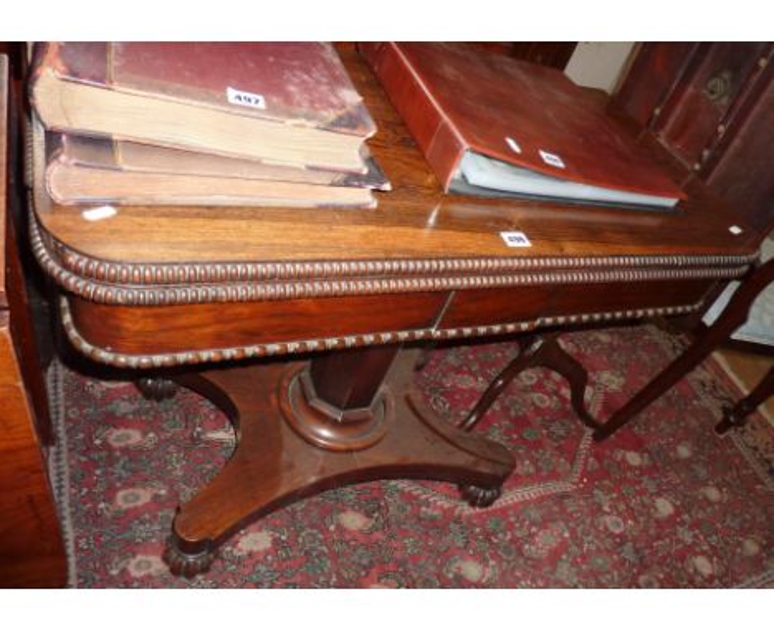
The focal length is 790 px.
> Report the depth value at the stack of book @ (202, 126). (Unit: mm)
It's roughly 836 mm from the lens.
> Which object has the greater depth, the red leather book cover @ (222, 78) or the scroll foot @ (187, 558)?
The scroll foot is deeper.
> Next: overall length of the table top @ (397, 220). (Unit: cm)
Roughly 88.6 cm at its longest.
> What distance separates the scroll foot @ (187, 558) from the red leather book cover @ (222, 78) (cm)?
That's roughly 85.4 cm.
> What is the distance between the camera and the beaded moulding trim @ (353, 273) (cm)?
Looks like 91.0 cm.
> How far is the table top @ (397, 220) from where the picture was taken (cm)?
Around 98.8 cm.
